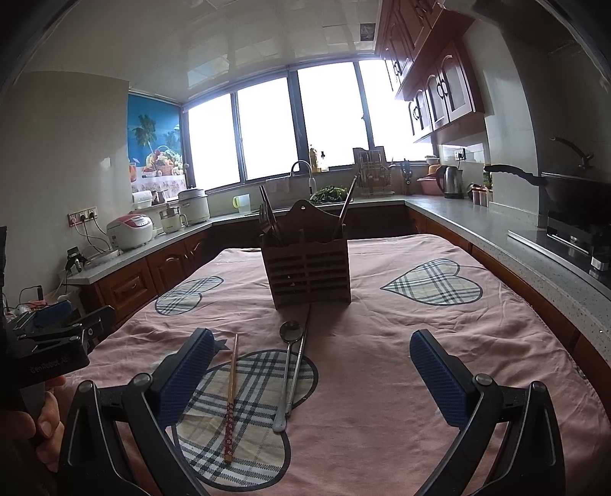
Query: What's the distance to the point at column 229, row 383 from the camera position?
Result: The point at column 229, row 383 sits about 25.0 cm away.
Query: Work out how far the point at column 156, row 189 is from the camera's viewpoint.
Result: 187.0 cm or so.
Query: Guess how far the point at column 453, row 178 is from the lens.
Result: About 131.0 cm from the camera.
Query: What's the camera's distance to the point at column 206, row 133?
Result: Maybe 222.8 cm.
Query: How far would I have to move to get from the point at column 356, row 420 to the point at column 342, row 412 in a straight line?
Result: Best guess: 1.8 cm.
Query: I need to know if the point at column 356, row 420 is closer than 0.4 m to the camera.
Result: Yes.
